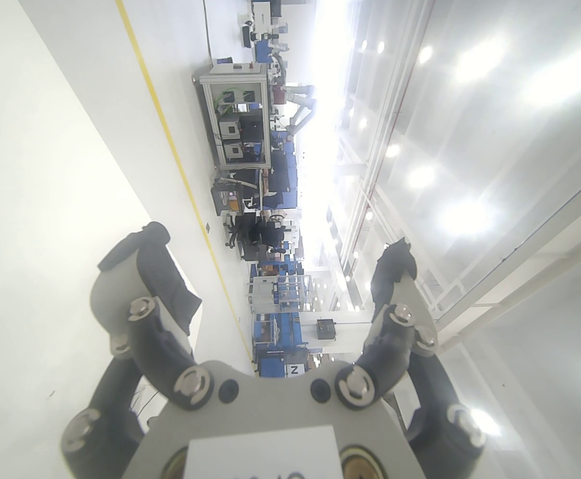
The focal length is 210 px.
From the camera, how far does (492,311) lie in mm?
3851

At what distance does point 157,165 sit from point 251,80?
6.506ft

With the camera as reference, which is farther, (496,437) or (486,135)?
(496,437)

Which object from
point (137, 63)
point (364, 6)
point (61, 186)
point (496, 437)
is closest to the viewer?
point (61, 186)

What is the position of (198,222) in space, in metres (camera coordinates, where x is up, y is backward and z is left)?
(0.213, -2.604, 1.154)

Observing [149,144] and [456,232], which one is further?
[456,232]

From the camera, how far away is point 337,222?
6.889 m

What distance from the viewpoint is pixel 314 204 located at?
243.53 inches

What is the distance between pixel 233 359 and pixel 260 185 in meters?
3.235

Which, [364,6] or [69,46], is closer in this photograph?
[69,46]

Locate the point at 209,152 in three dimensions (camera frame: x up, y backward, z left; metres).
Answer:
(1.247, -2.997, 1.174)

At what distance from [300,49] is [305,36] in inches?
10.25

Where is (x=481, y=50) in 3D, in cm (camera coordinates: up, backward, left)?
(266.6, -315.1, -268.4)

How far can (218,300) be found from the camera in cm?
321.1

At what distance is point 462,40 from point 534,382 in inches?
204.57

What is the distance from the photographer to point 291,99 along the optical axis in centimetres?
365.8

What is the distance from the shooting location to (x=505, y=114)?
2.993 metres

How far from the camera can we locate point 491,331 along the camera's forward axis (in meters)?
3.997

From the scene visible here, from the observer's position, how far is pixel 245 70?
9.698 ft

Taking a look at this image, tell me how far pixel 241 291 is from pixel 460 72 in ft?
18.131

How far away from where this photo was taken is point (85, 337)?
13.90 inches

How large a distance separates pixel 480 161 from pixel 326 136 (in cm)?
362.0

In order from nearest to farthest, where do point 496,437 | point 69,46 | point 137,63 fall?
1. point 69,46
2. point 137,63
3. point 496,437
